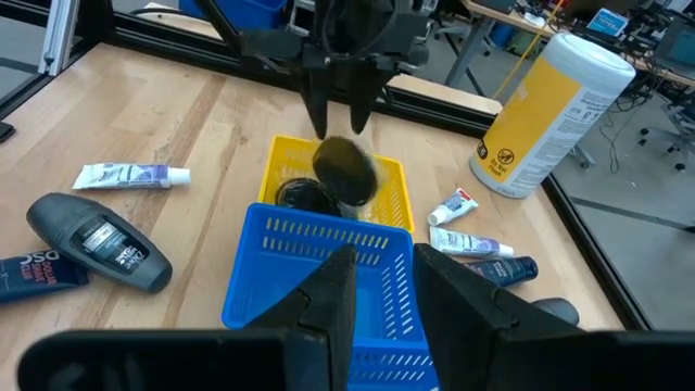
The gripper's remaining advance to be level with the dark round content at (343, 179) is 21.5 cm.
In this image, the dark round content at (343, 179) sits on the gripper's left.
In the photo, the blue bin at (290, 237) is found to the left of the gripper.
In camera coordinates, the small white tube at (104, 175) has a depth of 34.1 cm.
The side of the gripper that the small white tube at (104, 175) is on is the left.
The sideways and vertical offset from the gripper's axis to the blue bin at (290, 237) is 6.6 cm to the left and 9.5 cm down.
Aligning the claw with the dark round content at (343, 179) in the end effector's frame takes 1.6 cm to the left and 4.3 cm down.
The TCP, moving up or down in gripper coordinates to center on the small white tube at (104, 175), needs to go 4.3 cm down.
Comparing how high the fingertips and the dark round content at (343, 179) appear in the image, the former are lower.
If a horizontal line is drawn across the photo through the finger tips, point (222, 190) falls above it.
